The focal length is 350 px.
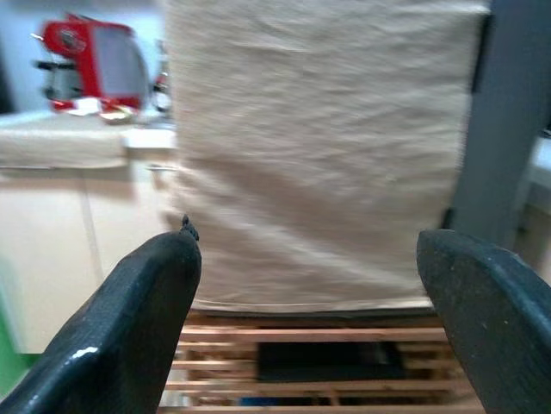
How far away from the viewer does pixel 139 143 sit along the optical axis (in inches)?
34.51

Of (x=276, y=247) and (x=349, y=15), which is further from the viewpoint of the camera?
(x=276, y=247)

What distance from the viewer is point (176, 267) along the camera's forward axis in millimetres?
81

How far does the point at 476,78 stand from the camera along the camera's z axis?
0.355 m

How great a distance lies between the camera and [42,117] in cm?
104.0

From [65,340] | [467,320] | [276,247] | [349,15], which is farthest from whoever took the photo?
[276,247]

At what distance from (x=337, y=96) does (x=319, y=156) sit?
0.066 m

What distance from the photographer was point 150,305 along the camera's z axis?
0.067 metres

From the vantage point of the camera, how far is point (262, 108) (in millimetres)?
364

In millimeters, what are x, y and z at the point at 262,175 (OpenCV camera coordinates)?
(-19, -36, 394)

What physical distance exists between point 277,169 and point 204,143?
0.281ft

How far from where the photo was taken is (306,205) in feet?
1.341

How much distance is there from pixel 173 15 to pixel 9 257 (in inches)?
39.51

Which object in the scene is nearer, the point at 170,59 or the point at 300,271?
the point at 170,59

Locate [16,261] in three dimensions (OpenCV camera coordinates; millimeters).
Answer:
(-762, 158, 998)

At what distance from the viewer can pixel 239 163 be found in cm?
38.9

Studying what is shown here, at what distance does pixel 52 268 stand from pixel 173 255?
1.134 m

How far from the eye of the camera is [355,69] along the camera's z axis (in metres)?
0.348

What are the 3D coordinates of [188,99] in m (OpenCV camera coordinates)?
(-0.094, -0.113, 0.363)

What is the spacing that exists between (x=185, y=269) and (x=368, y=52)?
0.326 metres

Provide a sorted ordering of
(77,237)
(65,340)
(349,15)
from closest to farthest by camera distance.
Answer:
(65,340) → (349,15) → (77,237)

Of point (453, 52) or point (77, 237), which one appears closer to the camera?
point (453, 52)

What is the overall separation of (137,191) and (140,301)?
0.932 meters
